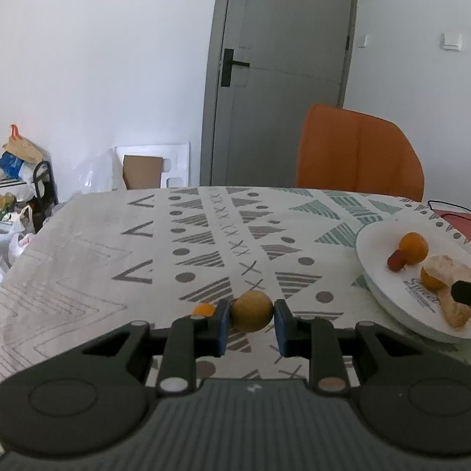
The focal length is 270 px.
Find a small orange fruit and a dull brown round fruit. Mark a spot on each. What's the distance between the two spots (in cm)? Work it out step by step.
Small orange fruit: pixel (412, 242), depth ≈ 29.6 cm
Dull brown round fruit: pixel (253, 309), depth ≈ 13.8 cm
Offset across the image ≈ 20.2 cm
Depth offset = 29.6 - 13.8 = 15.8 cm
Distance = sqrt(offset across the image^2 + depth offset^2) = sqrt(20.2^2 + 15.8^2) = 25.6 cm
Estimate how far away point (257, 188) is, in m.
0.467
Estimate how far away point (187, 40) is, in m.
1.171
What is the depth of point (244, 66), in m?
1.321
